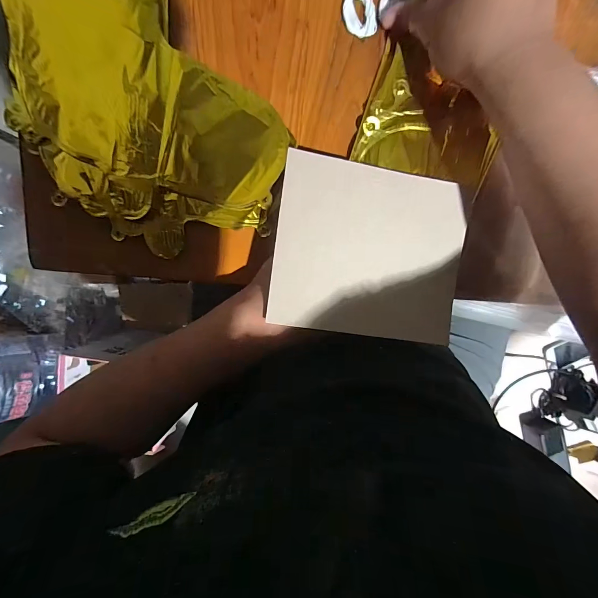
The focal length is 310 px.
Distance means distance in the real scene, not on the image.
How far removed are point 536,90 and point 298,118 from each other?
7.85 inches

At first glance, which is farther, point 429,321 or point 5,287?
point 5,287

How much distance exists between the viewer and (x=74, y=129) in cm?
31.0

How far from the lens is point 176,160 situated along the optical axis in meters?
0.321

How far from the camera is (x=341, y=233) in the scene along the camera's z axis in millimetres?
315

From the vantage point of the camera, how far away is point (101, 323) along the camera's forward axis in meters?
1.023

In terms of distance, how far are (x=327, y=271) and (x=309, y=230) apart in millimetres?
44

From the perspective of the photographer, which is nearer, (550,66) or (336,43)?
(550,66)

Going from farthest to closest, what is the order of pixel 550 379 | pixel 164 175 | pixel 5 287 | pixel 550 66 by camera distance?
pixel 5 287 → pixel 550 379 → pixel 164 175 → pixel 550 66

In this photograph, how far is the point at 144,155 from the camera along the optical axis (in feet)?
1.029

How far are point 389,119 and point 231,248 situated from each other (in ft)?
0.672

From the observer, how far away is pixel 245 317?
296 millimetres

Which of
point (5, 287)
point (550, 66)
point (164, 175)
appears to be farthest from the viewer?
point (5, 287)

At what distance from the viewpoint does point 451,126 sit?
0.323 m

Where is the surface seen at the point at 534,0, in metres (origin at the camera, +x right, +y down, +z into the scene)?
(0.167, -0.210, 0.233)

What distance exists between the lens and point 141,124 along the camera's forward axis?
0.312m

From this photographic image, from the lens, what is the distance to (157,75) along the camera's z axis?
12.30 inches

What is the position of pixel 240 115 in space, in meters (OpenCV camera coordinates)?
(-0.058, -0.181, 0.321)

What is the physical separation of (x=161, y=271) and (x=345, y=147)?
0.772 ft

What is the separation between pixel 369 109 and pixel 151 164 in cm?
22.1

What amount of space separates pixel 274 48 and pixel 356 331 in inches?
11.35

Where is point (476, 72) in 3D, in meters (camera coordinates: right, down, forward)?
(0.136, -0.172, 0.249)

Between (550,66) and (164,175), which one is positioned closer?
(550,66)
